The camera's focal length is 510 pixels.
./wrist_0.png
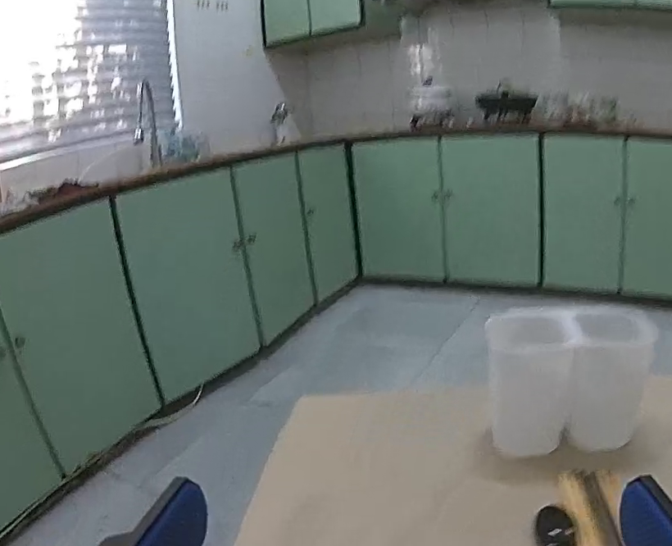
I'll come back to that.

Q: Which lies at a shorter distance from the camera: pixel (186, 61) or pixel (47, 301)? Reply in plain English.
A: Of pixel (47, 301) and pixel (186, 61), the one nearer the lens is pixel (47, 301).
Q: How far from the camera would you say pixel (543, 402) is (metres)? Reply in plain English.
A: The depth of pixel (543, 402) is 0.39m.
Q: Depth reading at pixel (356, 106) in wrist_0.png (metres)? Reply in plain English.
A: From where the picture was taken, pixel (356, 106) in wrist_0.png is about 2.93m away.
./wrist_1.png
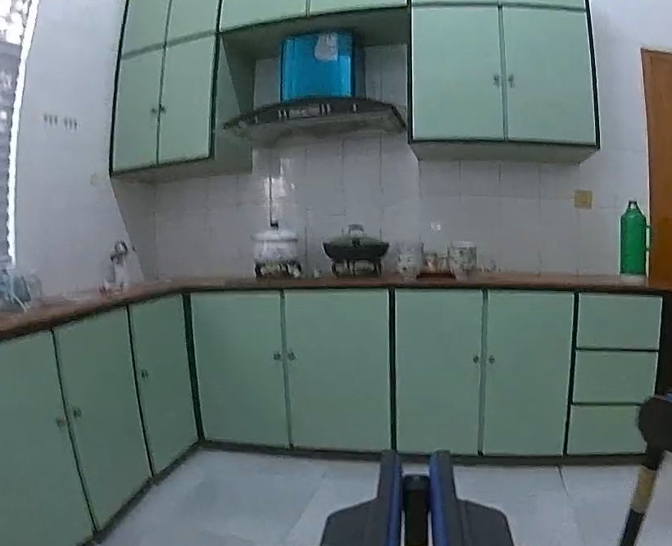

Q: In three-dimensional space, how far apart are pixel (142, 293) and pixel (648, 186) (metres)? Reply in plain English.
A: In the real scene, pixel (142, 293) and pixel (648, 186) are separated by 2.39m, point to point.
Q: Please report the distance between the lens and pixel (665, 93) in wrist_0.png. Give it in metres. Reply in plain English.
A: Measured from the camera, pixel (665, 93) in wrist_0.png is 2.03m away.
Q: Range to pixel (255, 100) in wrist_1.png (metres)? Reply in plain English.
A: Relative to the camera, pixel (255, 100) in wrist_1.png sits at a depth of 2.64m.
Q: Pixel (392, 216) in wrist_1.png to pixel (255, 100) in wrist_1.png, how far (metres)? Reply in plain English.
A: The actual distance between pixel (392, 216) in wrist_1.png and pixel (255, 100) in wrist_1.png is close to 1.01m.
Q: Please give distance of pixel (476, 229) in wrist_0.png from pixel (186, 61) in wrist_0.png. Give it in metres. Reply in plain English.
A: The distance separating pixel (476, 229) in wrist_0.png and pixel (186, 61) in wrist_0.png is roughly 1.58m.
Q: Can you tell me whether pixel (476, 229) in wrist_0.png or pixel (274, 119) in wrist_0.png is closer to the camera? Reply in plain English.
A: Out of pixel (476, 229) in wrist_0.png and pixel (274, 119) in wrist_0.png, closest to the camera is pixel (476, 229) in wrist_0.png.
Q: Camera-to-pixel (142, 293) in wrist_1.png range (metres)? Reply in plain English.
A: The estimated depth of pixel (142, 293) in wrist_1.png from the camera is 1.94m.
